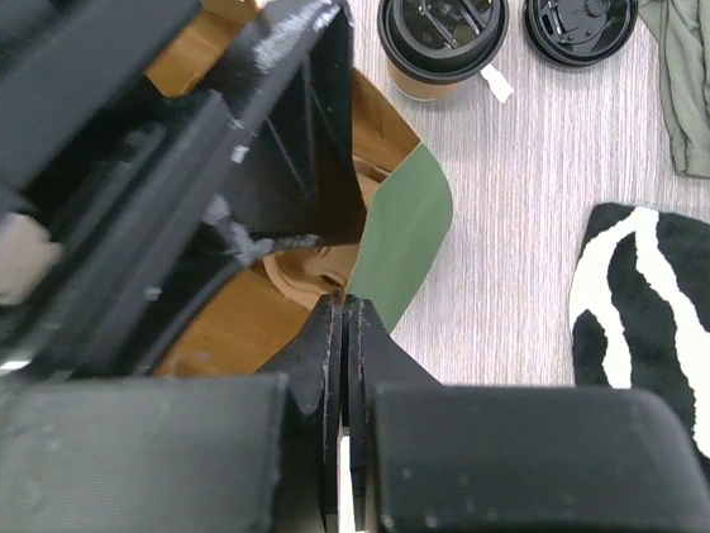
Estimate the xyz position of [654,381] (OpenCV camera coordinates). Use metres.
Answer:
(0.227, 0.087, 0.373)

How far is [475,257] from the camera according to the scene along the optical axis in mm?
428

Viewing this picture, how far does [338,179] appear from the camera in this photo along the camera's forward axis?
0.151m

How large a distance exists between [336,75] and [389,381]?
0.082m

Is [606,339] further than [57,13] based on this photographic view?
Yes

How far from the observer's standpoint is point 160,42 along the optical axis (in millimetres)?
81

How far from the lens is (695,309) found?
358 mm

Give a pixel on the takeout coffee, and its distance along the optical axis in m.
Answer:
[443,18], 0.319 m

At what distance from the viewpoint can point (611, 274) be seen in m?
0.413

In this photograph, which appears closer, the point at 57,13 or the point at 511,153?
the point at 57,13

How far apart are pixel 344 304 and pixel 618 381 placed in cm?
34.6

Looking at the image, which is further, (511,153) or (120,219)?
(511,153)

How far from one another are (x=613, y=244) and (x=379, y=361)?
38.7 centimetres

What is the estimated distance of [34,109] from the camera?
2.55 inches

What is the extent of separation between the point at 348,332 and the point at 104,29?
74mm

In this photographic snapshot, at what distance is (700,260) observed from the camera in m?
0.369

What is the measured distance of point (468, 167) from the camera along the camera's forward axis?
0.426 meters

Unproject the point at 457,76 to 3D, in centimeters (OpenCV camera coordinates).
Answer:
(7.0, -12.9, 33.2)
